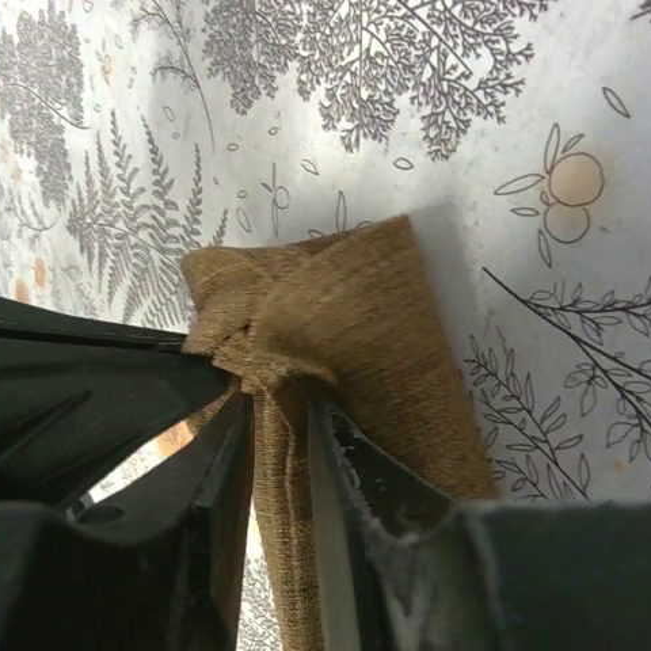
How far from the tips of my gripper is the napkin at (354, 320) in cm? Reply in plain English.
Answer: Roughly 3.3cm.
